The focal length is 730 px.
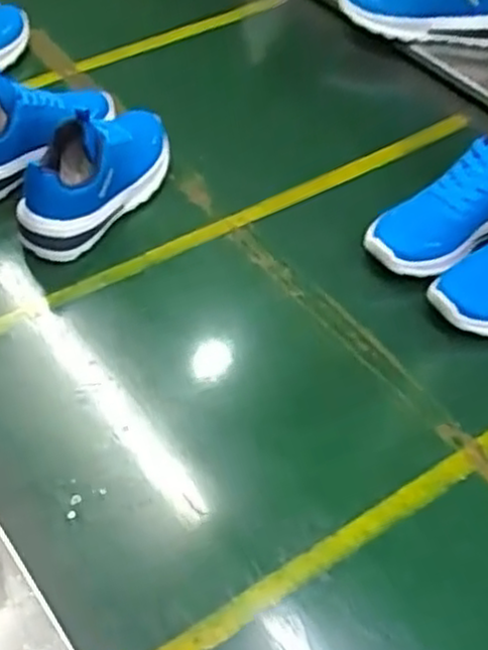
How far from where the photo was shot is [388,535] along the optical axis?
1.937ft

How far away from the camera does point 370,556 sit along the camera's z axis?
577mm

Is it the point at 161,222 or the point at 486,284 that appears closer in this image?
the point at 486,284

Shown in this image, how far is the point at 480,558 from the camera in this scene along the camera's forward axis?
59.2cm

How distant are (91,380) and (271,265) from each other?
228 mm

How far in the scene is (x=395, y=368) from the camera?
0.723 metres

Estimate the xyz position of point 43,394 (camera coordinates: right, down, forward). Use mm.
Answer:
(-185, 65, 648)

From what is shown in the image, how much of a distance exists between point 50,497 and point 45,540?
0.148ft

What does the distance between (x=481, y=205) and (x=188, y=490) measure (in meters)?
0.407

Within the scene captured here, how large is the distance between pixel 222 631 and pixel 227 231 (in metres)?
0.432

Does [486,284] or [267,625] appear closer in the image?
[267,625]

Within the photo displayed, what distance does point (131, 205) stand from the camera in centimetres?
79.9

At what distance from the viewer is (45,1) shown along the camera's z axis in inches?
43.76

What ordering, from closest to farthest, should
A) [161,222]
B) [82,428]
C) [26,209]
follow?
[82,428], [26,209], [161,222]

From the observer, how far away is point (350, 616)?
0.545m

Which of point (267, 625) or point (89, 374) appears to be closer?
point (267, 625)

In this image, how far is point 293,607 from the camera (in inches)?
21.37

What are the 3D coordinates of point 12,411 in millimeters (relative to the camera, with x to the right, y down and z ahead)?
(-213, 80, 639)

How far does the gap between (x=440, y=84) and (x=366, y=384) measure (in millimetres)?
451

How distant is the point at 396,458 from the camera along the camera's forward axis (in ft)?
2.447

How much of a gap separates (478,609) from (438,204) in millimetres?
391

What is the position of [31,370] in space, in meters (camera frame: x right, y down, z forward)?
(-0.201, 0.044, 0.664)

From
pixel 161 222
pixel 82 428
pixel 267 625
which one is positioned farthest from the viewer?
pixel 161 222
